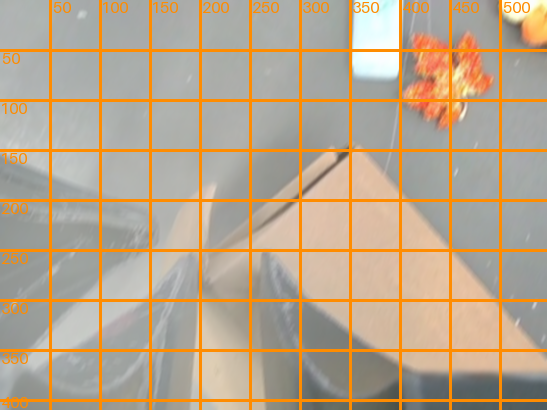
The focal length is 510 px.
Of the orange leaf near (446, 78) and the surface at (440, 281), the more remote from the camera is the orange leaf near (446, 78).
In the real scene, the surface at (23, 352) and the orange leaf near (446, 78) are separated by 21.6 centimeters, point to point.
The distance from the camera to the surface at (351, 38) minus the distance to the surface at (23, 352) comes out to 9.0 centimeters.
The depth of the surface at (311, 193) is 17.8 centimeters.
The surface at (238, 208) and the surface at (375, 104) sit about 8.5 centimeters from each other.
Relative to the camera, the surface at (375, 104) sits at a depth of 25.2 centimeters.
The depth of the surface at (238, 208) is 24.5 centimeters.
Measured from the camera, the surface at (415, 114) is 25.3 centimeters away.
